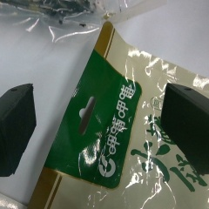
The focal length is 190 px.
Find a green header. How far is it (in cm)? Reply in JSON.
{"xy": [98, 130], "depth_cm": 11.6}
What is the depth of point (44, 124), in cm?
12.4
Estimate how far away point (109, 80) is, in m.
0.12
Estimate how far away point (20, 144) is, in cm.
8.7
